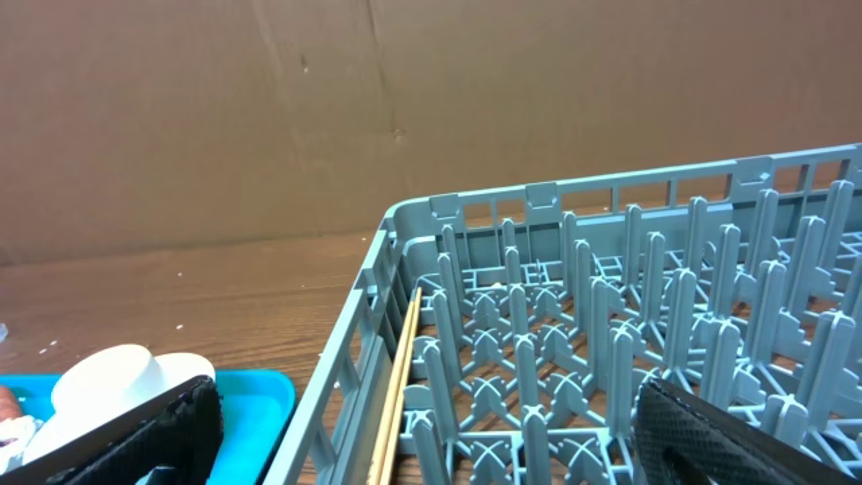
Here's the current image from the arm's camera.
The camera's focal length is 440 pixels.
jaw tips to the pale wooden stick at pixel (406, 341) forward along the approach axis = 0.215 metres
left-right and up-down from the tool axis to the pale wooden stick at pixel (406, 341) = left: 0.018 metres, down: 0.149 metres
